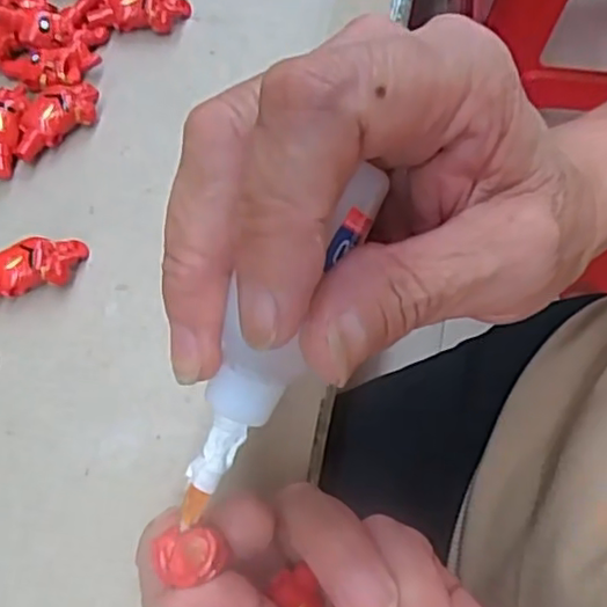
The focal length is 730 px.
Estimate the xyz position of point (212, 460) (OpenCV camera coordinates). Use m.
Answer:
(-0.021, 0.036, 0.164)

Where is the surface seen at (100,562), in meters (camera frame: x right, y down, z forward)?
(-0.064, 0.081, 0.221)

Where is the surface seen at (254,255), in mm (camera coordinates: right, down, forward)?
(-9, -9, 132)

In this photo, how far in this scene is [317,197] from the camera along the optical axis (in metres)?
0.126

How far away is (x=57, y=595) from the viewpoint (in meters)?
0.216

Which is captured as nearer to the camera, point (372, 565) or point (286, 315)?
point (286, 315)

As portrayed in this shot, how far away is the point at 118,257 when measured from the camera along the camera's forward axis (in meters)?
0.268

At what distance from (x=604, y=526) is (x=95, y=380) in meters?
0.183

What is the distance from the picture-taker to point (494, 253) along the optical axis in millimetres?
154

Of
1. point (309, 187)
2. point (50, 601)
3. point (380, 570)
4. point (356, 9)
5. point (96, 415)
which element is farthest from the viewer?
point (356, 9)

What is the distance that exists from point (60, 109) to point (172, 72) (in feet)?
0.175

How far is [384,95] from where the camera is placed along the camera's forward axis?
13.0cm

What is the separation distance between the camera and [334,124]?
124 mm

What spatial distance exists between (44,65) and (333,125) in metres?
0.205

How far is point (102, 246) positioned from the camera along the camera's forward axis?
0.270 metres

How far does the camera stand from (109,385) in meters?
0.245

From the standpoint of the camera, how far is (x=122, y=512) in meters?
0.228

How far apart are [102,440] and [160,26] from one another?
178 mm

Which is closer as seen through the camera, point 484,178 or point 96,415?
point 484,178

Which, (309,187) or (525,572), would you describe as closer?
(309,187)

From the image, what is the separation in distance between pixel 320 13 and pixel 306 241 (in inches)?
9.34

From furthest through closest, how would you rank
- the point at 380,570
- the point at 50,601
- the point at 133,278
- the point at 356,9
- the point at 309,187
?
the point at 356,9 > the point at 133,278 > the point at 50,601 > the point at 380,570 > the point at 309,187
